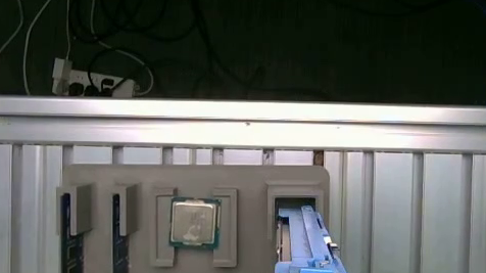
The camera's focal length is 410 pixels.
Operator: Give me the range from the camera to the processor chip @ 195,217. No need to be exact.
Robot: Its depth is about 30 cm.
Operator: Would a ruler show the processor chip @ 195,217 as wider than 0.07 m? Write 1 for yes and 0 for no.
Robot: 0
